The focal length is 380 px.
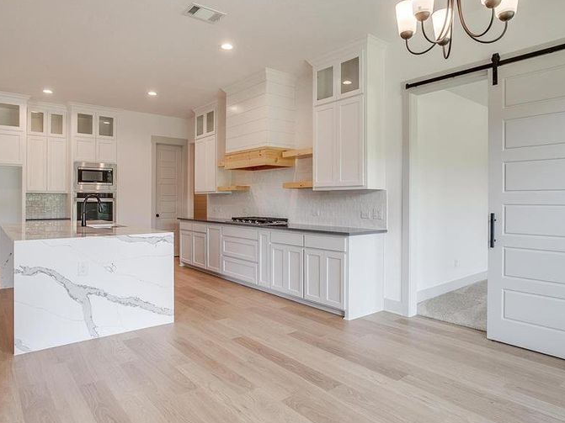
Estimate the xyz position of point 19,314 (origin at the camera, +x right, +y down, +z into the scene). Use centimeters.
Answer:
(-198, 78, 291)

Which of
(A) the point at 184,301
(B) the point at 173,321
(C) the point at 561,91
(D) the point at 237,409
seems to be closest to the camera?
(D) the point at 237,409

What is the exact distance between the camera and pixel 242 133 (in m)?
5.31

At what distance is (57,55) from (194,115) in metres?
2.74

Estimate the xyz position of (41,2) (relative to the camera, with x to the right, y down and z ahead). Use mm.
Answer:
(-1996, -1733, 3183)

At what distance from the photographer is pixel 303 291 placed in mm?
4170

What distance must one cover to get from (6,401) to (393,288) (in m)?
3.28

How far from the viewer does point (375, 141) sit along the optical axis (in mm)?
3946

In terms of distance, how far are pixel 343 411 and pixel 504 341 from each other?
178 cm

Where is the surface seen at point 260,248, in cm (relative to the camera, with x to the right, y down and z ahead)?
(-27, 47, 480)

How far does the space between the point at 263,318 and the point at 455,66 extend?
2.97 m

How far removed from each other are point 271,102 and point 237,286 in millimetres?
2479

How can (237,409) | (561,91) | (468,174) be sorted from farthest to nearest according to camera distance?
(468,174)
(561,91)
(237,409)

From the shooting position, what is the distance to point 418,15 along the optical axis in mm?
1931

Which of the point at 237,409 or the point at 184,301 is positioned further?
the point at 184,301

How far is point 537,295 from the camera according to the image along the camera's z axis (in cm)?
291

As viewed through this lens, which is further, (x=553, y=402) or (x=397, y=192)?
(x=397, y=192)

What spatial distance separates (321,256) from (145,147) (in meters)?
4.66

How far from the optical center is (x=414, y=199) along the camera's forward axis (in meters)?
3.86

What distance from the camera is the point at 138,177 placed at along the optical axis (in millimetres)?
7065

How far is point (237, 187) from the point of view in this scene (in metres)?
6.03

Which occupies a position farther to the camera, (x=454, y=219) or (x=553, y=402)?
(x=454, y=219)

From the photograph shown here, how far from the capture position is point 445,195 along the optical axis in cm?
475
